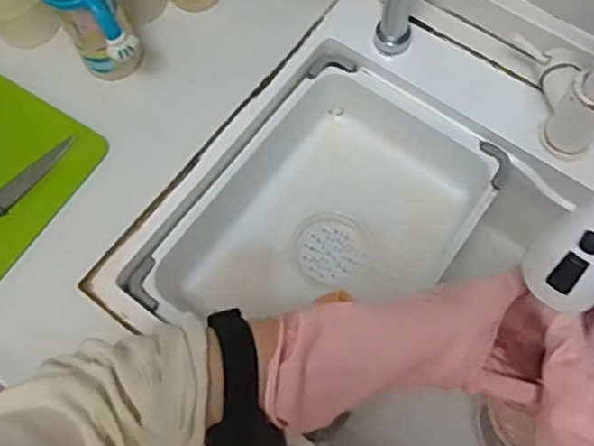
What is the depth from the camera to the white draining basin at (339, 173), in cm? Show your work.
Edge pixels: (375, 75), (159, 318)
True size across the line of sight ≈ 36.7 cm
Apparent size = √((375 − 159)² + (318 − 75)²) = 325 px
Focal length ≈ 640 px
Depth = focal length × true size / apparent size = 640 × 36.7 / 325 = 72.3 cm
